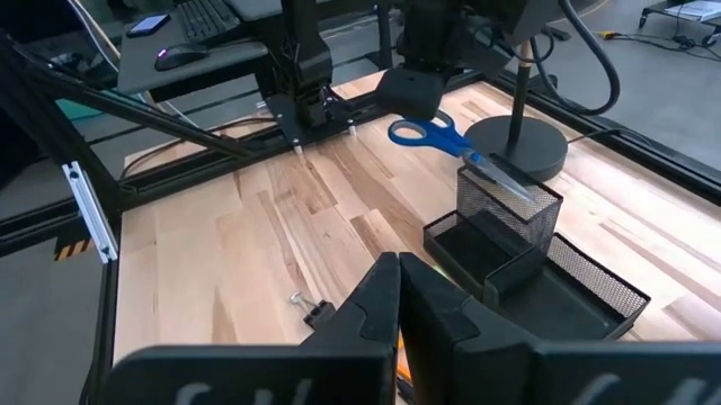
Tell me the along-axis distance from the gripper's tips to the blue-handled scissors at (428, 133). [inches] Return JSON. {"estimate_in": 12.9}
distance left right from fingers to the blue-handled scissors at (428, 133) in inches? Return JSON. Use signs: + is right. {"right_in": 2.3}
